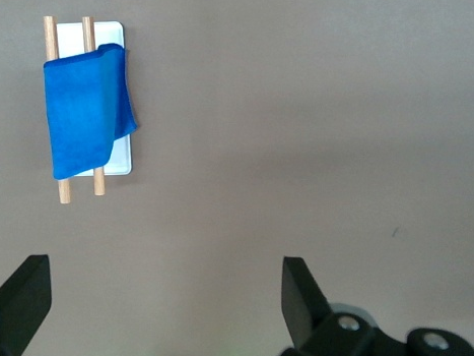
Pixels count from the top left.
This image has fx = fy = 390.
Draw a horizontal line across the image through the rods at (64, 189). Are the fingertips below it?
yes
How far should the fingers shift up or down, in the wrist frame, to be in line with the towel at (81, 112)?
57 mm up
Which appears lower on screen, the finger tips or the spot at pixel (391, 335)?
the spot at pixel (391, 335)
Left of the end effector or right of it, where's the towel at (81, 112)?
left
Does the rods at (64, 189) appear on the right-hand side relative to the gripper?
no
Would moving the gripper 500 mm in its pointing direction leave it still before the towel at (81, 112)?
no
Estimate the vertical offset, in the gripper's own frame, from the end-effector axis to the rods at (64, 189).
44 mm down
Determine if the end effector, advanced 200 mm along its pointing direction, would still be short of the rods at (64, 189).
yes
